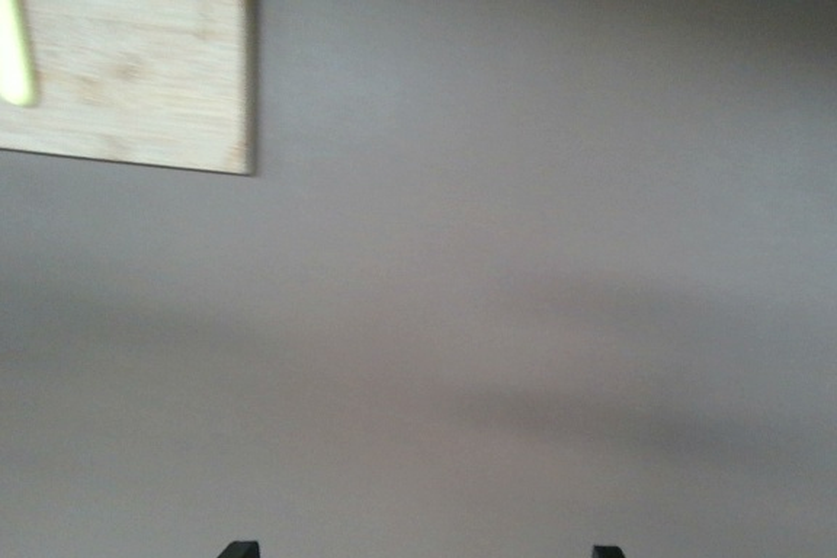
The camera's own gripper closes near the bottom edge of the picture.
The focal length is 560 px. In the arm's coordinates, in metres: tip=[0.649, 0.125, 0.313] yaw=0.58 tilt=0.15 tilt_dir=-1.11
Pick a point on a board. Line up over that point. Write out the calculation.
Board: pixel (130, 80)
Going straight down, the gripper lands at: (458, 323)
Gap right in the picture ≈ -0.234 m
Gap up in the picture ≈ 0.185 m
Picture right, in the arm's axes = (cos(yaw), sin(yaw)) = (cos(0.58), sin(0.58)) = (0.836, 0.548)
Picture up, in the arm's axes = (-sin(yaw), cos(yaw)) = (-0.548, 0.836)
Move = gap right × picture right + gap up × picture up = -0.234 × (0.836, 0.548) + 0.185 × (-0.548, 0.836) = (-0.297, 0.026) m
New position = tip + move = (0.649, 0.125) + (-0.297, 0.026) = (0.352, 0.151) m
Distance to move = √((-0.297)² + 0.026²) = 0.298 m
Lined up before the move (within 0.02 m)? 0.298 ≥ 0.02, so no
